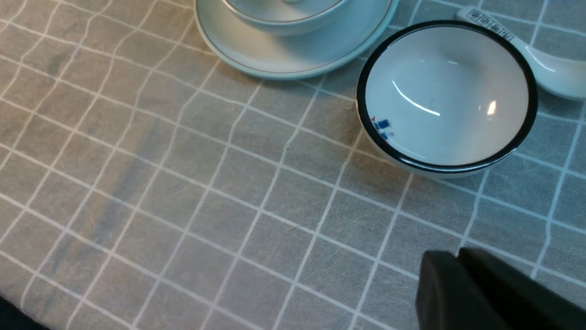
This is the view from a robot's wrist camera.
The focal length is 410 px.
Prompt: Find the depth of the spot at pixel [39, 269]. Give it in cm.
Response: 34.0 centimetres, roughly.

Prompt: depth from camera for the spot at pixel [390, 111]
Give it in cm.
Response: About 30.0 centimetres from the camera.

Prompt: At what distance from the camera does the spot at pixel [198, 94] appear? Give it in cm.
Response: Roughly 36.9 centimetres from the viewpoint.

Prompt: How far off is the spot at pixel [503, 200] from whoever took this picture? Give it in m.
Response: It's roughly 0.299 metres from the lens.

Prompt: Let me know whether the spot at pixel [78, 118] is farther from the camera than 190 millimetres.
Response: Yes.

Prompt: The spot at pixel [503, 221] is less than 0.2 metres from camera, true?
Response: No.

